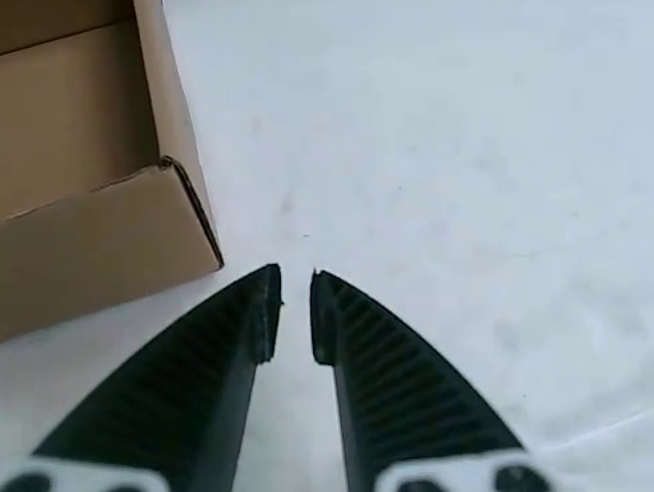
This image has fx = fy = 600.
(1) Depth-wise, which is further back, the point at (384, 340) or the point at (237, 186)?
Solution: The point at (237, 186).
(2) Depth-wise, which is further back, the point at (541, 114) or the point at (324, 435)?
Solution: The point at (541, 114).
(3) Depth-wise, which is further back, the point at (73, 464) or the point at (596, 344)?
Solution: The point at (596, 344).
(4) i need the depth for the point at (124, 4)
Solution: 28.1 cm.
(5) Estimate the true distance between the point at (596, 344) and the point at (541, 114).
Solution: 10.6 cm.
